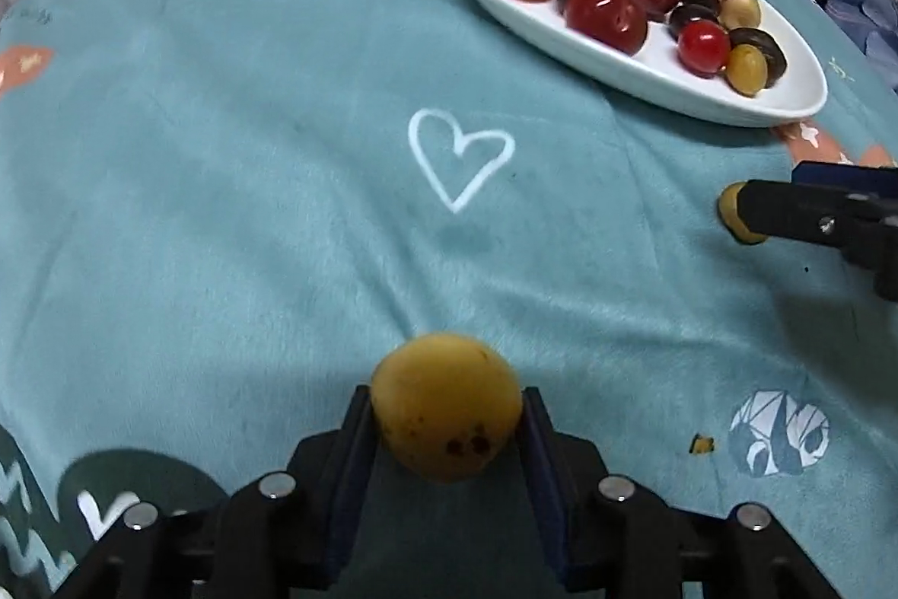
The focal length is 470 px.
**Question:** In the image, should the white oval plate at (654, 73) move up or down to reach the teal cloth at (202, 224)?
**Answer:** Down

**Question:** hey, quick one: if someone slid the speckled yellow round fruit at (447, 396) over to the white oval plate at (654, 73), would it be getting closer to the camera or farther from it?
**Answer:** Farther

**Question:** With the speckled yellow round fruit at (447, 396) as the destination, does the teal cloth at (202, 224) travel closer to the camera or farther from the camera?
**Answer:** Closer

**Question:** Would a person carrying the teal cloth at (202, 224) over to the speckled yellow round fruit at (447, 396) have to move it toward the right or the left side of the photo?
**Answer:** Right

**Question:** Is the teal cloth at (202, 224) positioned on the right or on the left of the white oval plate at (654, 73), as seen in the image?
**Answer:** Left

